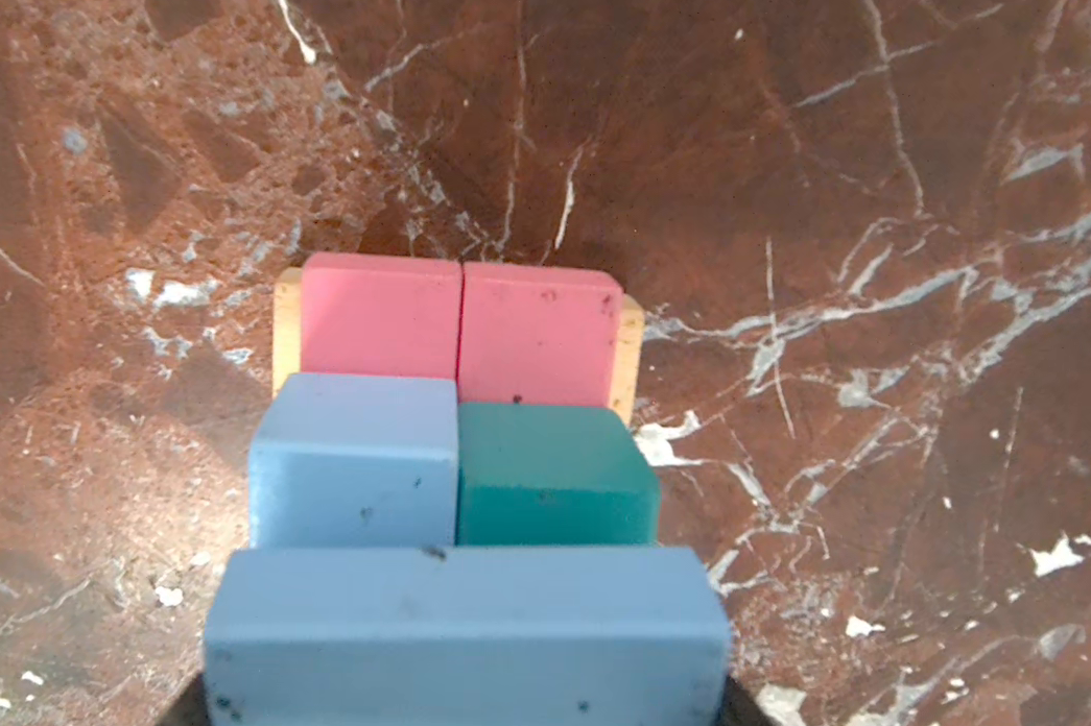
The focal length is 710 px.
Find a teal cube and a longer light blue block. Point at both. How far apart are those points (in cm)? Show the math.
Teal cube: pixel (560, 482), depth ≈ 10.3 cm
Longer light blue block: pixel (463, 681), depth ≈ 8.3 cm
Offset in the image plane ≈ 2.2 cm
Depth offset = 10.3 - 8.3 = 2.0 cm
Distance = sqrt(offset in the image plane^2 + depth offset^2) = sqrt(2.2^2 + 2.0^2) = 3.0 cm
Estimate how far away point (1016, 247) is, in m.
0.16
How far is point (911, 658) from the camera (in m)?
0.18
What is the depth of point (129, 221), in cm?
15.1
